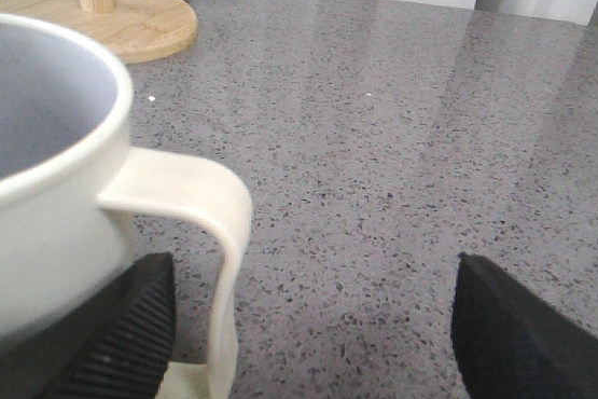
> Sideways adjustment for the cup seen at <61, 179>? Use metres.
About 0.04 metres to the left.
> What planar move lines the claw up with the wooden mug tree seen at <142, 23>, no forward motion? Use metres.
0.12 metres to the left and 0.04 metres up, roughly.
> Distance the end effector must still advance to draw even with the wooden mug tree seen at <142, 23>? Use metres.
Roughly 0.27 metres ahead of the tips.
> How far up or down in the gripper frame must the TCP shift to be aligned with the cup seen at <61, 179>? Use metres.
0.04 metres up in the wrist view.
